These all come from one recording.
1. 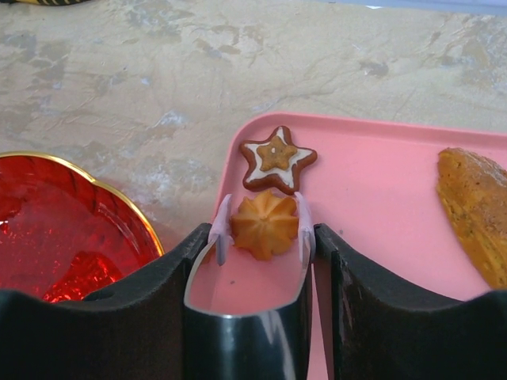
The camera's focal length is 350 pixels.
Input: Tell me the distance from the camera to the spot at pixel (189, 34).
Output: 12 in
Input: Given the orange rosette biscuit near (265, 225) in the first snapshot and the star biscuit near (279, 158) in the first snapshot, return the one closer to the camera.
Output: the orange rosette biscuit
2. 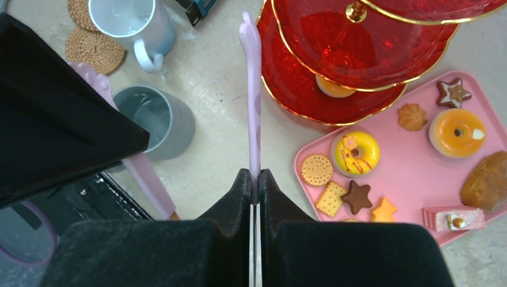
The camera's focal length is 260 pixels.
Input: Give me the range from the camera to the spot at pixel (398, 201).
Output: 15 in
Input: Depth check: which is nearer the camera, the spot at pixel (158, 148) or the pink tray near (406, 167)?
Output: the spot at pixel (158, 148)
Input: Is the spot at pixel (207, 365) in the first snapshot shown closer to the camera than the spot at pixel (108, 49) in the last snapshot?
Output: yes
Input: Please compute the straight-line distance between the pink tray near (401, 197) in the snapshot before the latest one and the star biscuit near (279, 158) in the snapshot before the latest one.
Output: 3 in
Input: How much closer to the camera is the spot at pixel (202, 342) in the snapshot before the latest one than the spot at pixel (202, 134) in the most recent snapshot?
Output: 12 in
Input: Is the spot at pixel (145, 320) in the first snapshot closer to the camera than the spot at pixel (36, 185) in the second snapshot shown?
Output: yes
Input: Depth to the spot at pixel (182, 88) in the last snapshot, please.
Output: 16 in
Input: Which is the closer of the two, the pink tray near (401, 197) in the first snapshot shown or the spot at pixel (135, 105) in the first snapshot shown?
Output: the pink tray near (401, 197) in the first snapshot shown
